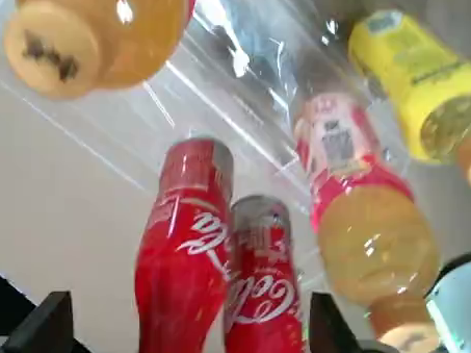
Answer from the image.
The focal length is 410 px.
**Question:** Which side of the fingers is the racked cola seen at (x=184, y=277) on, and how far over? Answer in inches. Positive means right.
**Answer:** -0.3

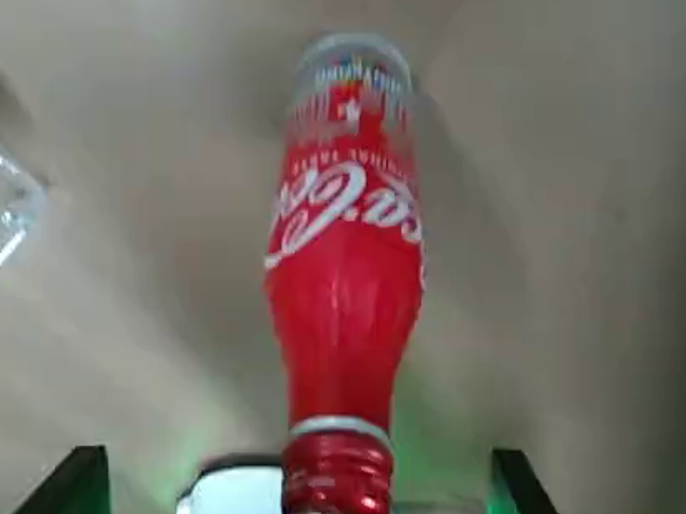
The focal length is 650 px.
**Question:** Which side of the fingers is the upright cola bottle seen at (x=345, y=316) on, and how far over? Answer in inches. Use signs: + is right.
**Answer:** +0.4

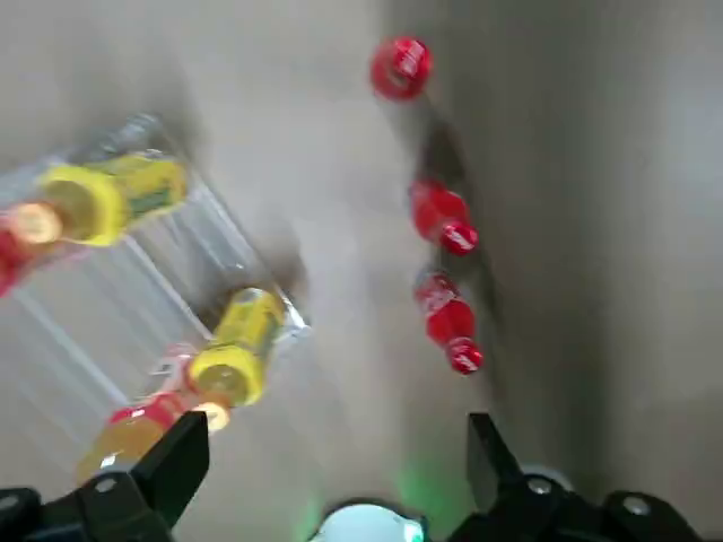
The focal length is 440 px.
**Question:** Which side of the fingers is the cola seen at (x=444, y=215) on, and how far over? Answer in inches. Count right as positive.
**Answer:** +2.8

